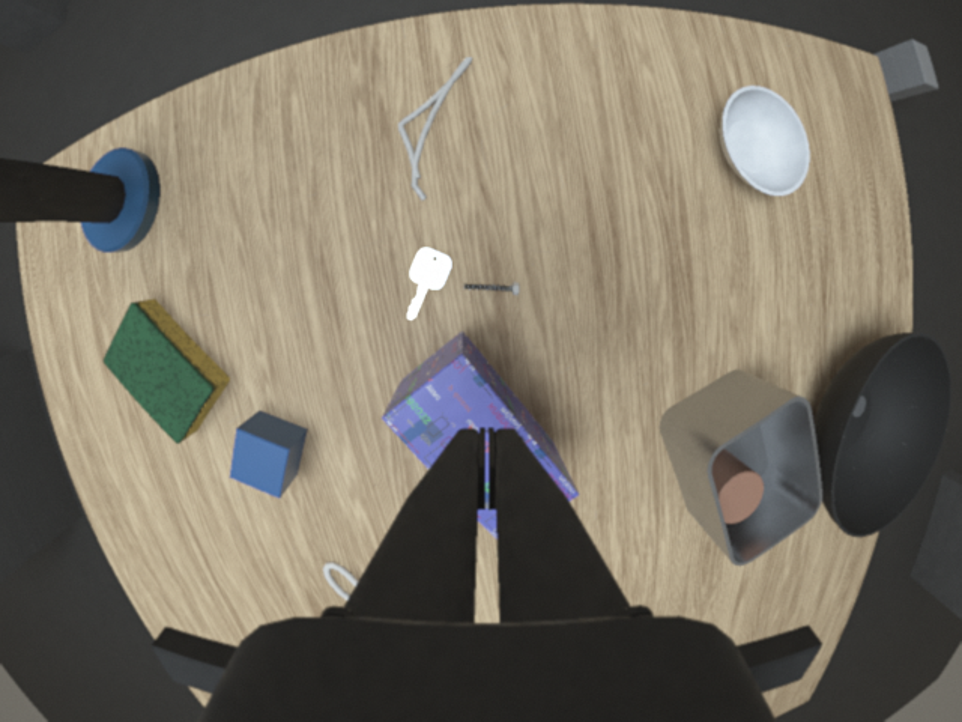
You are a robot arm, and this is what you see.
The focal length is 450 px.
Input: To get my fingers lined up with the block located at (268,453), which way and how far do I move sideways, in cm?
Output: Left 15.4 cm.
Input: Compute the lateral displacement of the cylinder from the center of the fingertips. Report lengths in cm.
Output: Right 19.2 cm.
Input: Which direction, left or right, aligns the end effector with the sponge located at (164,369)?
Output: Left.
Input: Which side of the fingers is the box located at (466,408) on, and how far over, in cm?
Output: Left 1.1 cm.
